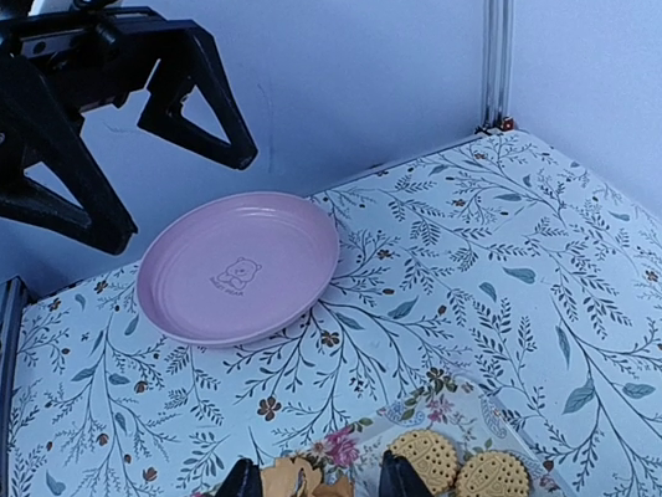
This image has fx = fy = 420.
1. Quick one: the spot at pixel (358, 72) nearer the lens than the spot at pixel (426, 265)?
no
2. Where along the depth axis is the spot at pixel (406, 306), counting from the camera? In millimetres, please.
It's about 353 mm away.
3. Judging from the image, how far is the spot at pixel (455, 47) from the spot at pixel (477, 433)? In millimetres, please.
roughly 489 mm
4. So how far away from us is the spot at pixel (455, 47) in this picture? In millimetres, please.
It's 527 mm away.
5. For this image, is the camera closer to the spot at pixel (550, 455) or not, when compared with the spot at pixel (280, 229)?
yes
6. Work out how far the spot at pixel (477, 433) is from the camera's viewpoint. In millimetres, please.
Roughly 258 mm from the viewpoint.
